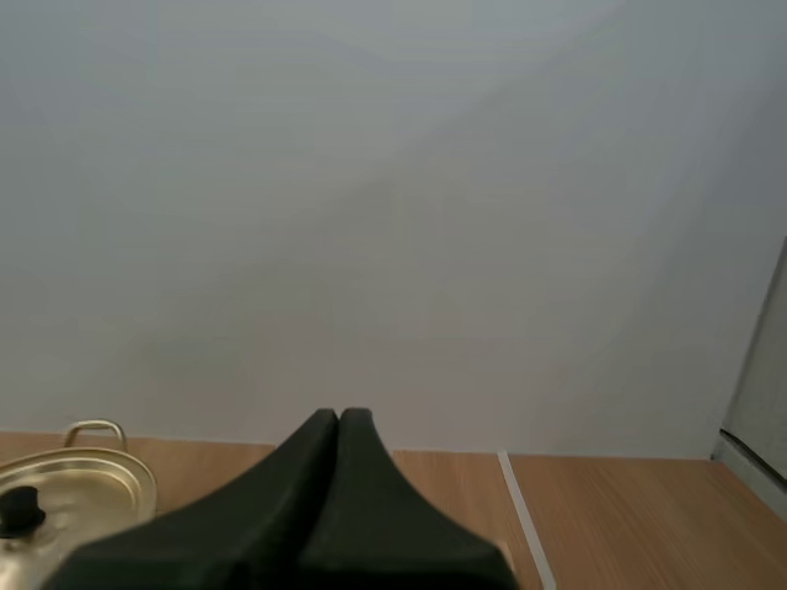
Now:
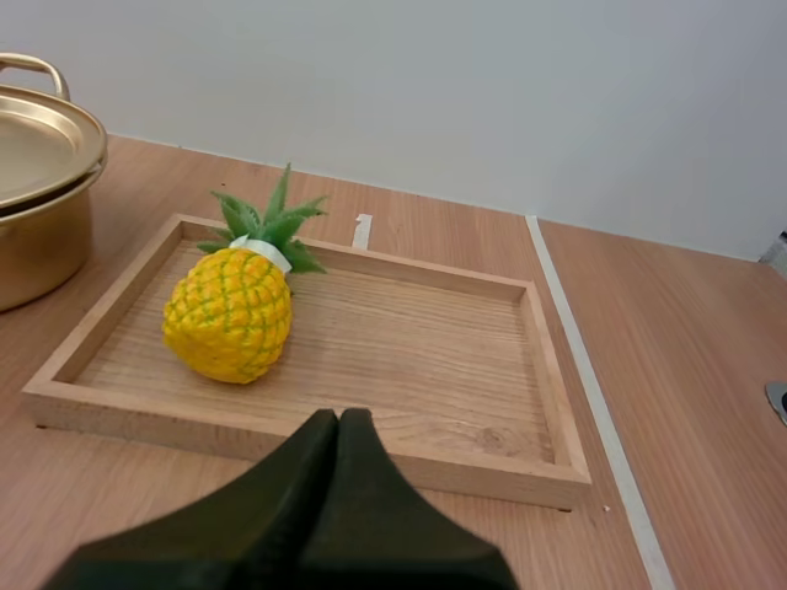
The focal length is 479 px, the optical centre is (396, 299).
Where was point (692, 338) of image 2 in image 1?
[658, 566]
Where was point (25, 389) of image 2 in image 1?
out of view
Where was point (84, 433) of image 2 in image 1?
out of view
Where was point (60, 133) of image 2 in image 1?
[121, 482]
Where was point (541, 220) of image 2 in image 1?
[511, 455]
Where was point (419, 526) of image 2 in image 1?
on the gripper
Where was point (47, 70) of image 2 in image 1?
[110, 427]
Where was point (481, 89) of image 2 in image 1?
[439, 367]
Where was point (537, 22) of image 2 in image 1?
[471, 321]
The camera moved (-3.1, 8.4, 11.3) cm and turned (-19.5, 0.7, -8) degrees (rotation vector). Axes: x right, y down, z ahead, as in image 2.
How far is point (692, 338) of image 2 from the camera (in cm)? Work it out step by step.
Same point in image 1: (658, 566)
Lens distortion: small
Without the rotation = (658, 566) rotated by (19.5, -0.7, 8) degrees = (595, 408)
Disparity in x = 595 - 692 = -97 px
Pixels from centre = 595 - 396 = 199 px
Depth = (focal length * move right - pixels from centre * move ahead) / disparity = (479 * (-3.1) - 199 * 11.3) / (-97) = (-1484.9 - 2248.7) / (-97) = -3733.6 / (-97) = 38.5 cm
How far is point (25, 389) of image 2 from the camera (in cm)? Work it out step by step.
Same point in image 1: out of view, so can't triangulate
Estimated depth: about 20.6 cm
